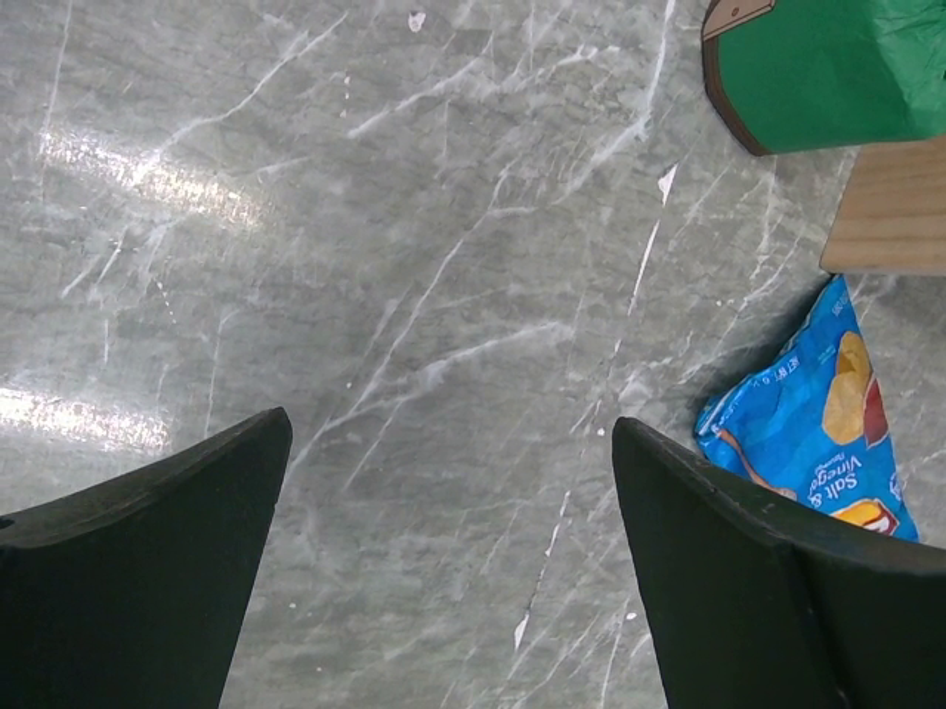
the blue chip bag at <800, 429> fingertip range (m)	0.319
